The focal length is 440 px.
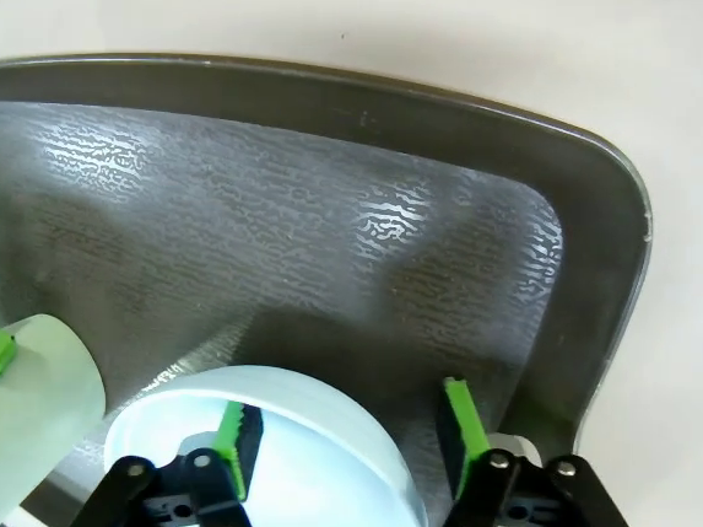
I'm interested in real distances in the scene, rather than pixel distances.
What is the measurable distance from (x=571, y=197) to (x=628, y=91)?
4.3cm

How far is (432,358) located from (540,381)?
40mm

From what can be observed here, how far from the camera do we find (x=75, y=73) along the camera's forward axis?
14.3cm

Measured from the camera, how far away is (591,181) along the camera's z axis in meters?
0.112

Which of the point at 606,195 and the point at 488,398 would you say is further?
the point at 488,398

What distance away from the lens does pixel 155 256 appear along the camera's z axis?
0.165 m

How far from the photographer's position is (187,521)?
0.286 ft

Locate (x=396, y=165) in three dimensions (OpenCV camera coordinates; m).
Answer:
(0.014, -0.031, 0.138)

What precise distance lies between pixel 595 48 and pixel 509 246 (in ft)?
0.235

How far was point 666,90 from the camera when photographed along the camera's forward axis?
0.113m

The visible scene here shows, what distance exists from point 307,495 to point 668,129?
185 millimetres

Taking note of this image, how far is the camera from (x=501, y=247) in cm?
13.8

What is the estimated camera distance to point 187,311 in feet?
0.550

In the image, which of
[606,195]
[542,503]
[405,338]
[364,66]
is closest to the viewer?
[542,503]

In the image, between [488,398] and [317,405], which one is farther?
[488,398]

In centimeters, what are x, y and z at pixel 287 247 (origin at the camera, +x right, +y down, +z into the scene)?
(-2.2, -0.6, 15.2)

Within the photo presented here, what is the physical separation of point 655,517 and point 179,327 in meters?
0.240

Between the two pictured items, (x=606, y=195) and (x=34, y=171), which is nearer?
(x=606, y=195)

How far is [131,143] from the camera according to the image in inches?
6.07

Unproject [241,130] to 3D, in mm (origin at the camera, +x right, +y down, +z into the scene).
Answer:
(-38, -46, 145)

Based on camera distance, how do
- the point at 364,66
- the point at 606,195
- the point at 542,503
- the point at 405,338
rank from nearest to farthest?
the point at 542,503
the point at 606,195
the point at 364,66
the point at 405,338

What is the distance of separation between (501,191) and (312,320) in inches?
3.08

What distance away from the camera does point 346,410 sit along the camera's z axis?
127 millimetres
